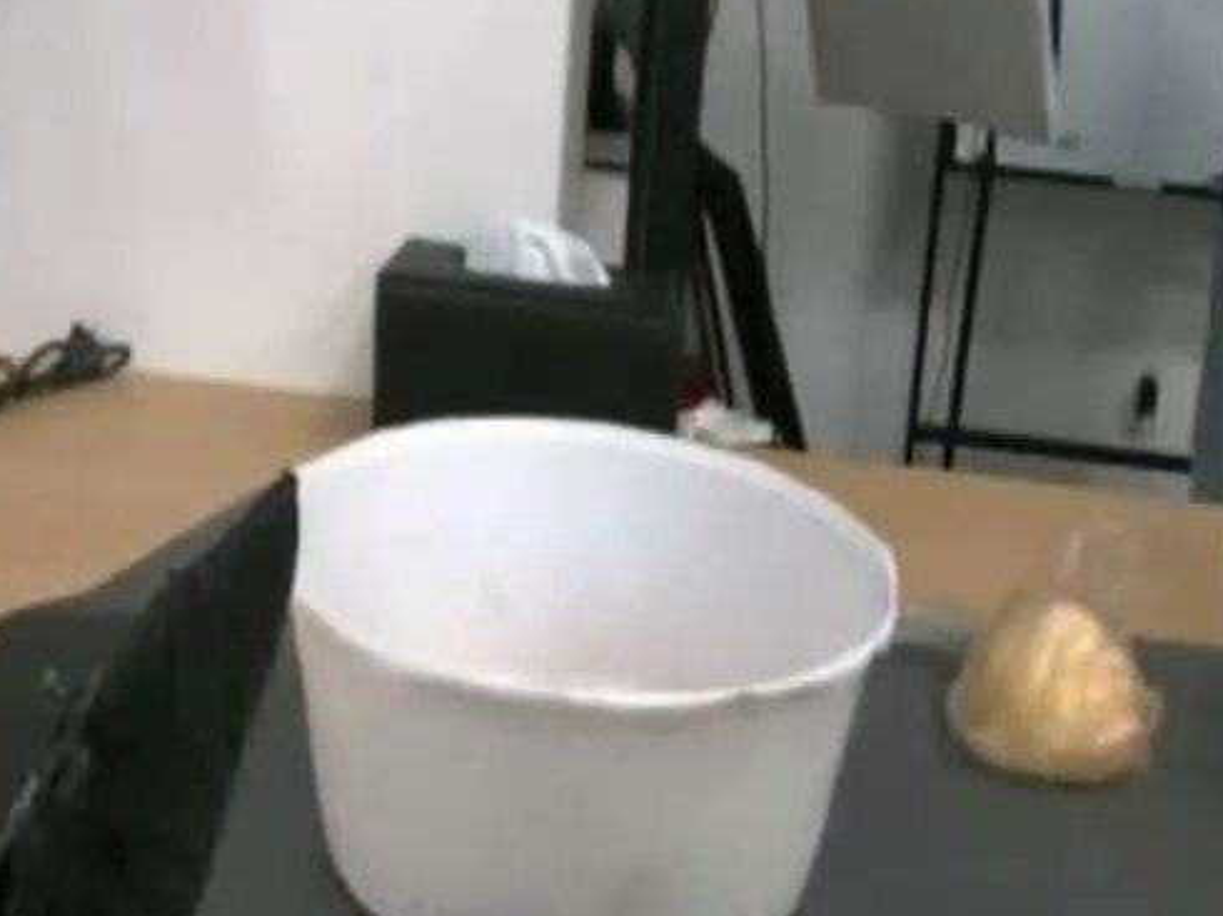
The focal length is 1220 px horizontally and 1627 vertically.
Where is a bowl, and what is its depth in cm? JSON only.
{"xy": [590, 702], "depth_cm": 34.3}
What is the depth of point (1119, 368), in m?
3.170
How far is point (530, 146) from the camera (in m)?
0.872
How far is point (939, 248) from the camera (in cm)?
300.7
